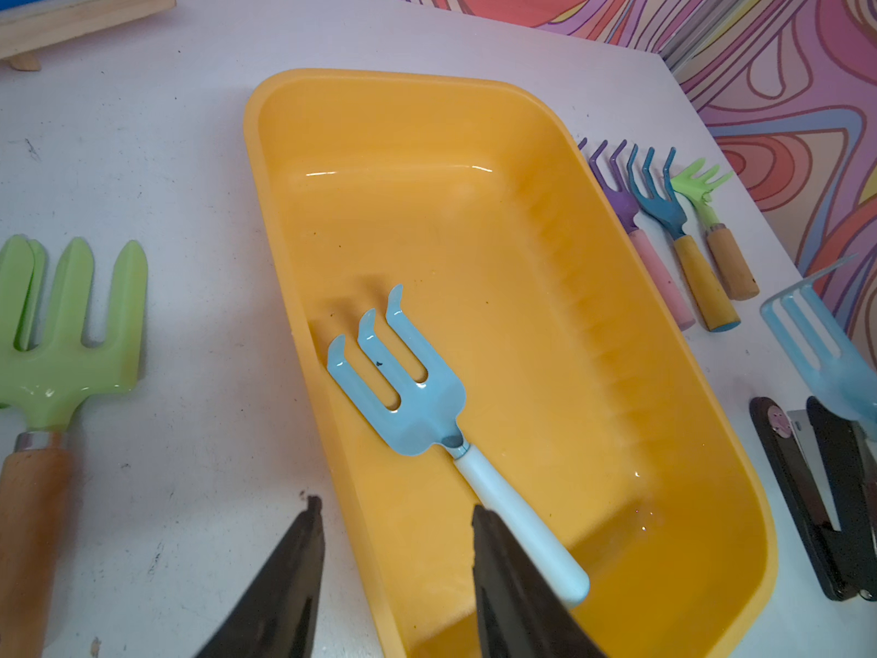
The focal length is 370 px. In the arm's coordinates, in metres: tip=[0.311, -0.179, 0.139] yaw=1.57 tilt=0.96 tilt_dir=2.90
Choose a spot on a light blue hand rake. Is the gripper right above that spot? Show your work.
Light blue hand rake: at (420, 423)
Spot straight below the gripper: (319, 522)
Offset right in the image ~ 0.059 m
Offset up in the image ~ 0.053 m
Image right, in the arm's axes = (cos(yaw), sin(yaw)) = (cos(1.57), sin(1.57)) = (0.001, 1.000)
Image up, in the arm's axes = (-sin(yaw), cos(yaw)) = (-1.000, 0.001)
Move = offset right * image right + offset up * image up = 0.059 * (0.001, 1.000) + 0.053 * (-1.000, 0.001) = (-0.053, 0.059) m
Target = tip + move = (0.311, -0.179) + (-0.053, 0.059) = (0.258, -0.120) m
Length of the move = sqrt((-0.053)**2 + 0.059**2) = 0.079 m
Lined up (within 0.02 m)? 0.079 >= 0.02, so no
